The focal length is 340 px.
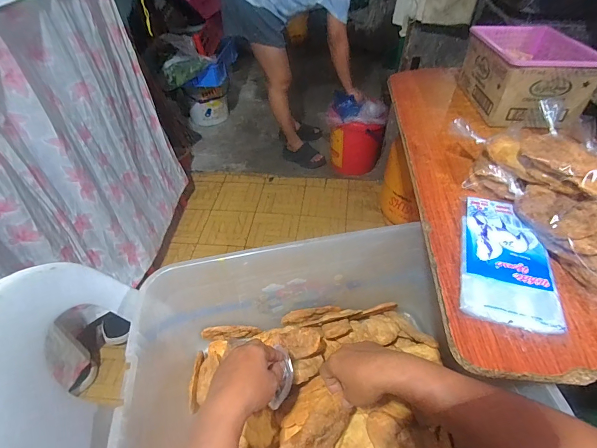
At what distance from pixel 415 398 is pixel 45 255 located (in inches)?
35.91

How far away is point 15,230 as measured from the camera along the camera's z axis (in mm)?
771

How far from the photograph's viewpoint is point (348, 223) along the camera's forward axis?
1.457 m

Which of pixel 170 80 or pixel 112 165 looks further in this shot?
pixel 170 80

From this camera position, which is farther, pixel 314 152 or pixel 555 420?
pixel 314 152

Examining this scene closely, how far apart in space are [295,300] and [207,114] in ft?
5.719

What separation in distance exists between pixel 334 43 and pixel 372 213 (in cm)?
72.7

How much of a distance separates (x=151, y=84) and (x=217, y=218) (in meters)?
0.809

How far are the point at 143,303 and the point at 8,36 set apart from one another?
678mm

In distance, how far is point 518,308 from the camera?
0.372 metres

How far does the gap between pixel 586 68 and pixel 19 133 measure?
3.735 ft

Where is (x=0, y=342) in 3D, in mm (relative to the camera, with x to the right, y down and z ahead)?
(-293, 116, 331)

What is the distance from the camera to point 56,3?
0.791 m

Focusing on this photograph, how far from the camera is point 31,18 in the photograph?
74.0 cm

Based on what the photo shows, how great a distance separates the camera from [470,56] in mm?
755

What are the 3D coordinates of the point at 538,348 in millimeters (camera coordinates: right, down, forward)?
(253, 132, 356)

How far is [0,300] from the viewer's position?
34.9 centimetres

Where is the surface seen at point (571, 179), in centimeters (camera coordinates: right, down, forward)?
(35.7, -5.9, 44.1)

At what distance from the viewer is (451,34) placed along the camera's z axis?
1.206 m

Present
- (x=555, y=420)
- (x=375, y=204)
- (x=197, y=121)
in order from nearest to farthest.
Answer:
(x=555, y=420), (x=375, y=204), (x=197, y=121)

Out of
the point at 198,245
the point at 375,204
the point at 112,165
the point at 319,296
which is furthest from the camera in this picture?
the point at 375,204

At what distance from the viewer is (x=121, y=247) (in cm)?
109.8

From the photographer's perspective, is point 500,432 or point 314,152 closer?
point 500,432
